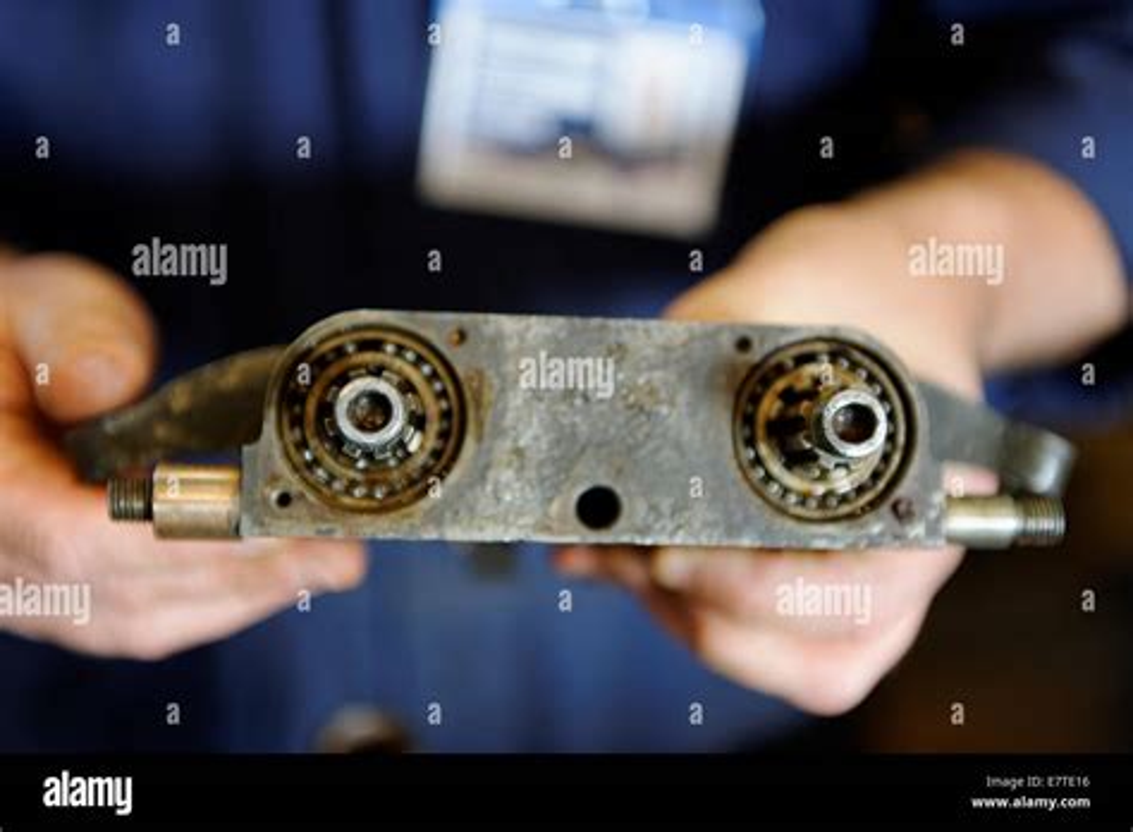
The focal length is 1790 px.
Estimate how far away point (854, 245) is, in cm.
42.6
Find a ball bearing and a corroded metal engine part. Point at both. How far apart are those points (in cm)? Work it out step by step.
Ball bearing: pixel (371, 419), depth ~ 33.8 cm
Corroded metal engine part: pixel (572, 441), depth ~ 35.0 cm
Offset across the image ~ 3.8 cm
Depth offset = 35.0 - 33.8 = 1.2 cm
Straight-line distance = sqrt(offset across the image**2 + depth offset**2) = sqrt(3.8**2 + 1.2**2) = 4.0 cm
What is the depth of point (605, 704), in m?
0.428
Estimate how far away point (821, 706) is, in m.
0.427
